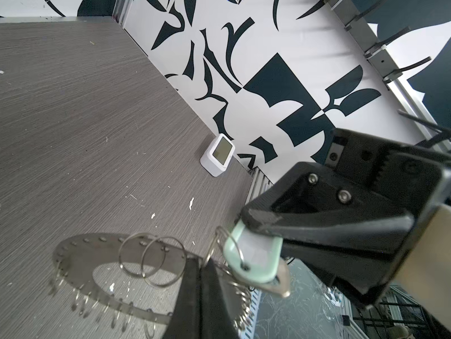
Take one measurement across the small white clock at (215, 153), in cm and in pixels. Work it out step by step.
Actual size ≈ 7.9 cm
Edges: (208, 146), (228, 164)
Apparent size = √((228 − 208)² + (164 − 146)²) = 27 px
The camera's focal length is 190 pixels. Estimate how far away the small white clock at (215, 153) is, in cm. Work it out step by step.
Distance = focal length × actual size ÷ apparent size = 190 × 7.9 ÷ 27 = 55.6 cm
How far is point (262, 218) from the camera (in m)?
0.09
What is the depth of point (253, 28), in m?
0.54
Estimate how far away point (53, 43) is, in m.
0.46
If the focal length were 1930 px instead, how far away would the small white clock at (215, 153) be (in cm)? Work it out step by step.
Distance = focal length × actual size ÷ apparent size = 1930 × 7.9 ÷ 27 = 564.7 cm
